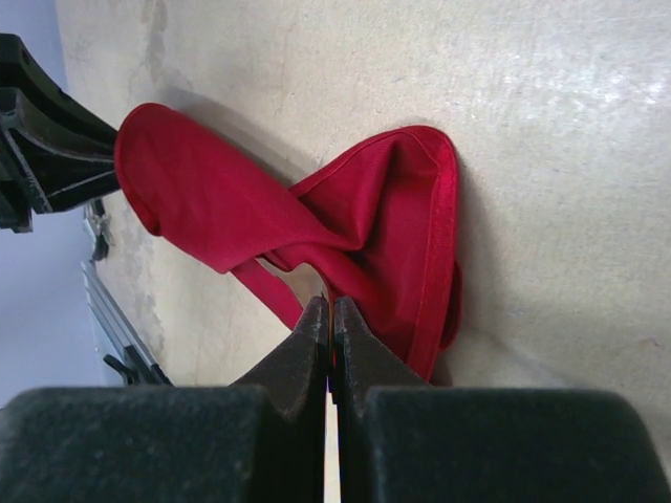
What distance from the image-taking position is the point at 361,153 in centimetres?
16.9

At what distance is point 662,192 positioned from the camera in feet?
0.333

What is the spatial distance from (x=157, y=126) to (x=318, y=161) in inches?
4.67

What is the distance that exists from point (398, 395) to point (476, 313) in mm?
122

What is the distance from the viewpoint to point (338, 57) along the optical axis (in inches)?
6.81

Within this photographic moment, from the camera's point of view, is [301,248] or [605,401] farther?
[301,248]

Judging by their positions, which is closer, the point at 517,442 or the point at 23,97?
the point at 517,442

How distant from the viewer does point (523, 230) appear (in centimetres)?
13.0

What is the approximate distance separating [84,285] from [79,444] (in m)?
0.735

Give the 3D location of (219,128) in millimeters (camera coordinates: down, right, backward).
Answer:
(-69, -65, -257)

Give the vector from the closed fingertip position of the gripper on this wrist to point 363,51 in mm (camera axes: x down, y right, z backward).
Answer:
(-89, 11, -13)

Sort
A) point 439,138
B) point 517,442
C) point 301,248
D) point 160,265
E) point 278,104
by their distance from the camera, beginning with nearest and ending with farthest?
point 517,442 → point 439,138 → point 301,248 → point 278,104 → point 160,265

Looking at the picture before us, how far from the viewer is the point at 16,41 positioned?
0.235 meters

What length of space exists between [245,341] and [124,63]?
24.3cm

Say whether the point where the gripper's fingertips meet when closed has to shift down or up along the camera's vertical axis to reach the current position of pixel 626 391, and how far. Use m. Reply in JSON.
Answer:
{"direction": "down", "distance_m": 0.019}

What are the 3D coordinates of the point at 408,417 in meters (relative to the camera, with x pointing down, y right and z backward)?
(0.012, 0.005, -0.033)

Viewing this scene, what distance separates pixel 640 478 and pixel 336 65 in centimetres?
17.0

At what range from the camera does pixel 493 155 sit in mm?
132

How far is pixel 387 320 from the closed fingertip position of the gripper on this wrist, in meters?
0.023

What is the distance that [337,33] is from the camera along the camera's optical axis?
170 mm

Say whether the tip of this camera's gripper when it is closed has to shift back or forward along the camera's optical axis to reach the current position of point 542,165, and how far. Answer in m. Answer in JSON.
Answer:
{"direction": "back", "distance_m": 0.028}

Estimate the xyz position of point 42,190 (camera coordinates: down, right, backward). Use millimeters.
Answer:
(-38, -183, -283)

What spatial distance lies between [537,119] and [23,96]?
25.0 cm

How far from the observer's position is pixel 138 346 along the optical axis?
0.515 meters

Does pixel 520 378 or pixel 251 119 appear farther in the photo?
pixel 251 119

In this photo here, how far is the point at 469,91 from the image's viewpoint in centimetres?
13.4

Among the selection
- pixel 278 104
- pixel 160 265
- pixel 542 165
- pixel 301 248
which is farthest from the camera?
pixel 160 265
